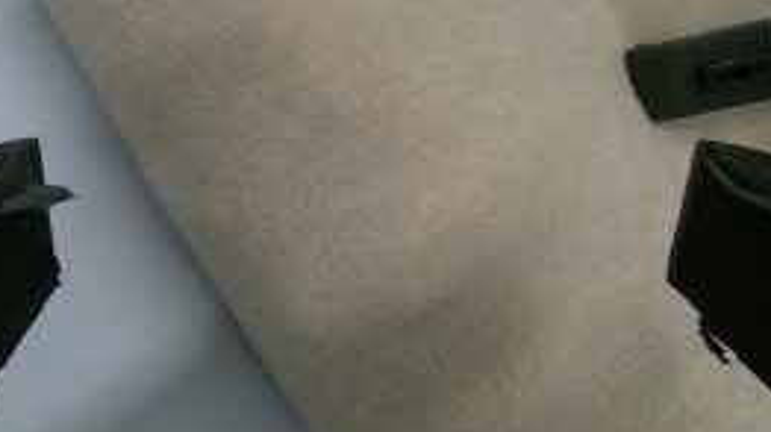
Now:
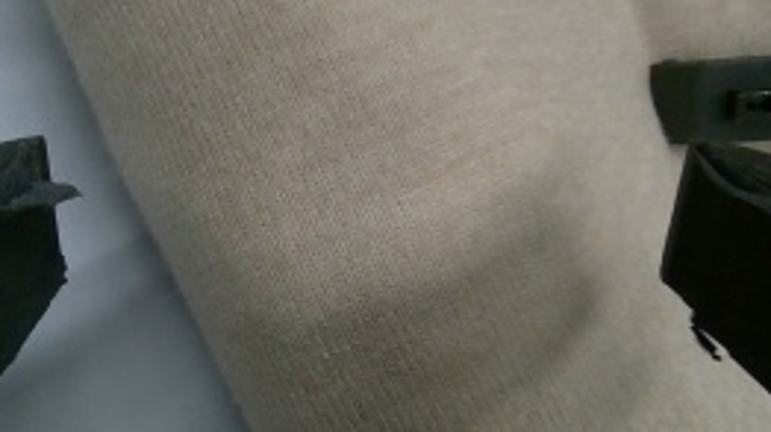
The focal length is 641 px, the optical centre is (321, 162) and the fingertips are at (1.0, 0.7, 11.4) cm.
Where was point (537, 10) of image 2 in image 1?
[486, 15]
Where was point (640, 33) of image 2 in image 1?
[611, 21]
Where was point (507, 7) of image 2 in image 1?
[455, 17]
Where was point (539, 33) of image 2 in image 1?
[488, 34]
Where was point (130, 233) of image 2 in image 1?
[178, 251]
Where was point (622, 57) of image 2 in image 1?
[585, 43]
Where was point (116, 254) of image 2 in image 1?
[170, 272]
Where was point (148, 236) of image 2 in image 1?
[188, 247]
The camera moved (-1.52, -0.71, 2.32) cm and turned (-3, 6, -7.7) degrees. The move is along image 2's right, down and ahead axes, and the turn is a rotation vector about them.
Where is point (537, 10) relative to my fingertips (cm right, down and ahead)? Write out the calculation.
In image 1: (486, 15)
Lens distortion: small
With the camera's turn undone = (486, 15) rotated by (3, -6, 7.7) degrees = (438, 2)
Disparity in x = 438 - 537 = -99 px
Pixels from centre = 438 - 321 = 117 px
Depth = (focal length * move right - pixels from centre * move ahead) / disparity = (641 * (-1.52) - 117 * 2.32) / (-99) = (-974.32 - 271.44) / (-99) = -1245.76 / (-99) = 12.6 cm
Right of the camera = (x - centre x) * depth / focal length = (537 - 321) * 12.6 / 641 = 4.2 cm
Down from the camera = (y - centre y) * depth / focal length = (10 - 162) * 12.6 / 641 = -3.0 cm
Offset = (right, down, depth) - fingertips = (4.2, -3.0, 12.6) - (1.0, 0.7, 11.4) = (3.2, -3.7, 1.2) cm
Would closing now pinch that exact spot? no
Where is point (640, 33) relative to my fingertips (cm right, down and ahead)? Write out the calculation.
In image 1: (611, 21)
Lens distortion: small
With the camera's turn undone = (611, 21) rotated by (3, -6, 7.7) degrees = (554, 27)
Disparity in x = 554 - 640 = -86 px
Pixels from centre = 554 - 321 = 233 px
Depth = (focal length * move right - pixels from centre * move ahead) / disparity = (641 * (-1.52) - 233 * 2.32) / (-86) = (-974.32 - 540.56) / (-86) = -1514.88 / (-86) = 17.6 cm
Right of the camera = (x - centre x) * depth / focal length = (640 - 321) * 17.6 / 641 = 8.8 cm
Down from the camera = (y - centre y) * depth / focal length = (33 - 162) * 17.6 / 641 = -3.5 cm
Offset = (right, down, depth) - fingertips = (8.8, -3.5, 17.6) - (1.0, 0.7, 11.4) = (7.8, -4.2, 6.2) cm
Would closing now pinch that exact spot? no
